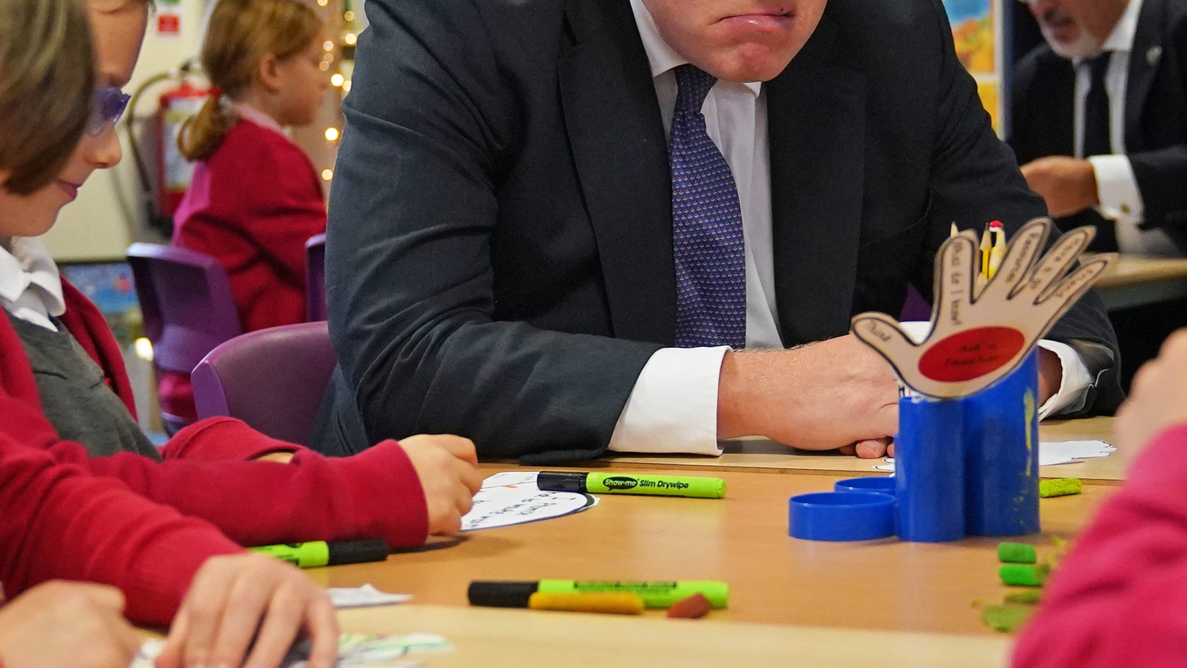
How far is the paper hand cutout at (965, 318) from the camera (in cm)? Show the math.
Opposite edges: (908, 387), (1090, 229)
Real span across the line of sight: about 16.5 cm
Apparent span = sqrt((1090 - 908)^2 + (387 - 229)^2) = 241 px
Focal length: about 2010 px
Distance = focal length * real span / apparent span = 2010 * 16.5 / 241 = 137.6 cm
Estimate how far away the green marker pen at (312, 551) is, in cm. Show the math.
Opposite edges: (252, 549), (386, 542)
Real span across the line of sight: about 8.8 cm
Apparent span = sqrt((386 - 252)^2 + (549 - 542)^2) = 134 px
Distance = focal length * real span / apparent span = 2010 * 8.8 / 134 = 132.0 cm
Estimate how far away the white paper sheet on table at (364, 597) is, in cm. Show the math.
Opposite edges: (331, 601), (409, 595)
Real span across the line of sight: about 4.7 cm
Apparent span = sqrt((409 - 331)^2 + (601 - 595)^2) = 78 px
Distance = focal length * real span / apparent span = 2010 * 4.7 / 78 = 121.1 cm
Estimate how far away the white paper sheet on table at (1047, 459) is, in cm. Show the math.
Opposite edges: (878, 463), (1115, 450)
Real span across the line of sight: about 20.3 cm
Apparent span = sqrt((1115 - 878)^2 + (463 - 450)^2) = 237 px
Distance = focal length * real span / apparent span = 2010 * 20.3 / 237 = 172.2 cm
